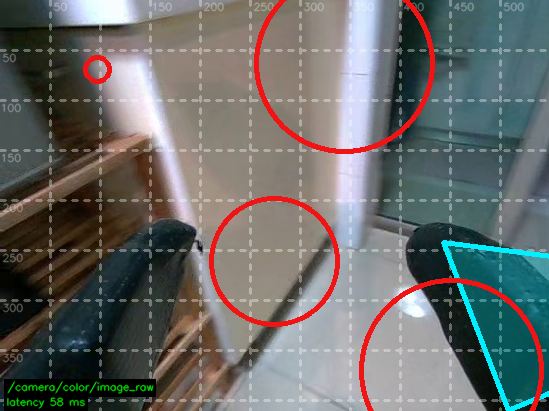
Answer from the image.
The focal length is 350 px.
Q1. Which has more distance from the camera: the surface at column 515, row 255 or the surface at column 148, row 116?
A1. The surface at column 148, row 116.

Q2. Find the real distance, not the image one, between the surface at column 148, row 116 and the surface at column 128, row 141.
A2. Around 1.6 in.

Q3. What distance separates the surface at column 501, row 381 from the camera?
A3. Around 2.7 in.

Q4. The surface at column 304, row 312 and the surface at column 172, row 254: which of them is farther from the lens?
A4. The surface at column 304, row 312.

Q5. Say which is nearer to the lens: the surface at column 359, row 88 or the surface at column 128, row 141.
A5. The surface at column 128, row 141.

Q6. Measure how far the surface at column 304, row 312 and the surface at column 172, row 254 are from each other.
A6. Around 33.8 in.

